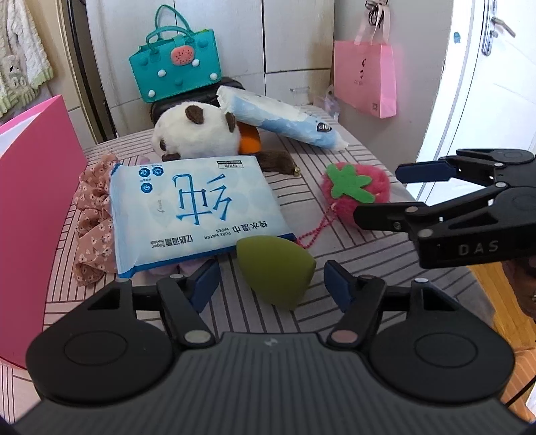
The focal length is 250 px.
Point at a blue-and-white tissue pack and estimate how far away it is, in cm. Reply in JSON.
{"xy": [177, 210], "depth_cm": 15.7}
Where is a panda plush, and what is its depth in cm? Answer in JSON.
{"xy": [192, 128], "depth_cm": 19.1}
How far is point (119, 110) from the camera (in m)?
0.87
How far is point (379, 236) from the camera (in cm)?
19.5
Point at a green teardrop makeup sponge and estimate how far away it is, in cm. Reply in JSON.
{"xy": [278, 269], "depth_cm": 14.0}
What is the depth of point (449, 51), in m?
0.45
